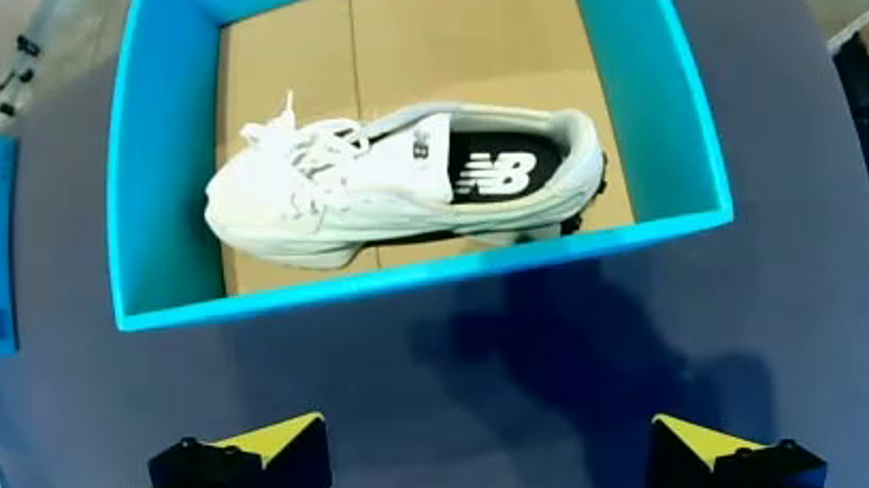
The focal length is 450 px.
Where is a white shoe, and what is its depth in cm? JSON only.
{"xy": [399, 188], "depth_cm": 24.4}
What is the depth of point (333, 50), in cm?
35.6
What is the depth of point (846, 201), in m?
0.368
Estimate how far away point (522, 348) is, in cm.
35.1
